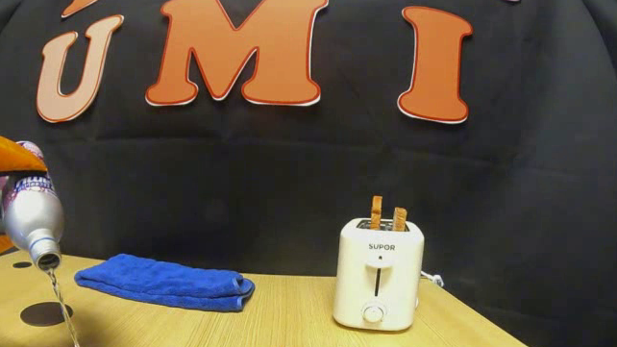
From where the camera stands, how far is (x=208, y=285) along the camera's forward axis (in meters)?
0.507

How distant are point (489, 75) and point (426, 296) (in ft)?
1.902

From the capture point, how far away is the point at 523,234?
585mm

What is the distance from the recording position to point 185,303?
0.469 meters

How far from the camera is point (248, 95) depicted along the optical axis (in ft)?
2.075

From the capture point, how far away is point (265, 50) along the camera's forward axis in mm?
619

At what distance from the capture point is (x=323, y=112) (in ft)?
2.077

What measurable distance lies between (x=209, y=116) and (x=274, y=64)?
0.186m

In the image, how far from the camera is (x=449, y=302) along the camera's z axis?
0.503 metres

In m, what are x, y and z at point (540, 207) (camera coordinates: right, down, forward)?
(0.537, 0.061, 0.562)

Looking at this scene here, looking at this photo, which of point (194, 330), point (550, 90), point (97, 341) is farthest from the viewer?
point (550, 90)

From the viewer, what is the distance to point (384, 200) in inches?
25.48

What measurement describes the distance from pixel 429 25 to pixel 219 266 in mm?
801

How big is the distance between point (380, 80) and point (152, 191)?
57.2 centimetres

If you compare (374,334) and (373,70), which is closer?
(374,334)

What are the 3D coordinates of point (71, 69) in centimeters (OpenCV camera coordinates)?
(-63.9, -36.4, 61.5)

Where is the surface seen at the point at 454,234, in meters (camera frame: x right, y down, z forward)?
(0.337, 0.147, 0.639)

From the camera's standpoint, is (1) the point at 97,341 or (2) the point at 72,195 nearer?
(1) the point at 97,341

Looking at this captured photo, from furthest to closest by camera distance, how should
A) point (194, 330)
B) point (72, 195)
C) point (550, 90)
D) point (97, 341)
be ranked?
point (72, 195) → point (550, 90) → point (194, 330) → point (97, 341)

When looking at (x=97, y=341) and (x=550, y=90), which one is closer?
(x=97, y=341)

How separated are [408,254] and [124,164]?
2.102ft

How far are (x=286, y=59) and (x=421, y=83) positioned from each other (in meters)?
0.289

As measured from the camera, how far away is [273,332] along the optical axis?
404 mm
